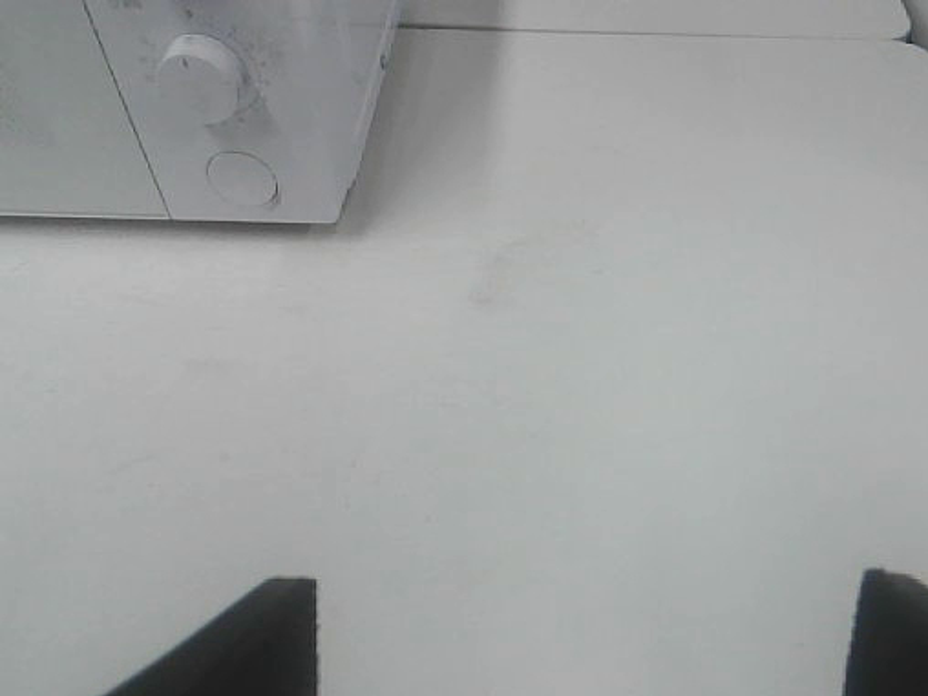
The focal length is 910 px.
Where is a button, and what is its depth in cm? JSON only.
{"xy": [242, 178], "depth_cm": 48.5}
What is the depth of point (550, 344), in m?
0.474
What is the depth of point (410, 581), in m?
0.384
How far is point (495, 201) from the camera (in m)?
0.551
